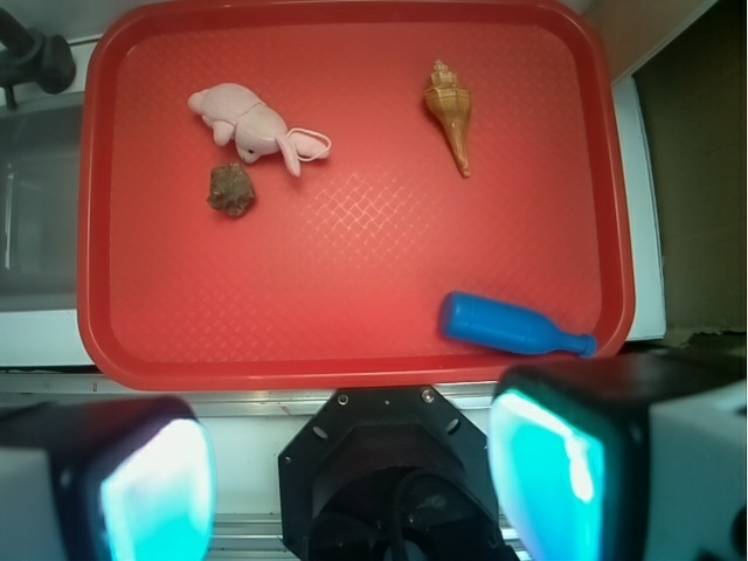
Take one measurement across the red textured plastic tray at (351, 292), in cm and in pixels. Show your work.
True span ≈ 41.4 cm
Edges: (80, 195), (624, 195)
Span in pixels = 624 - 80 = 544 px
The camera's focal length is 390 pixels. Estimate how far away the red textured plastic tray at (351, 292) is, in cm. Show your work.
Depth = focal length · true span / span in pixels = 390 · 41.4 / 544 = 29.7 cm
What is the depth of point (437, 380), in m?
0.272
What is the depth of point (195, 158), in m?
0.297
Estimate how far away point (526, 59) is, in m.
0.305
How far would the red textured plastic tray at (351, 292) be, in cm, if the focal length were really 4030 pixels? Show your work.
Depth = focal length · true span / span in pixels = 4030 · 41.4 / 544 = 306.7 cm
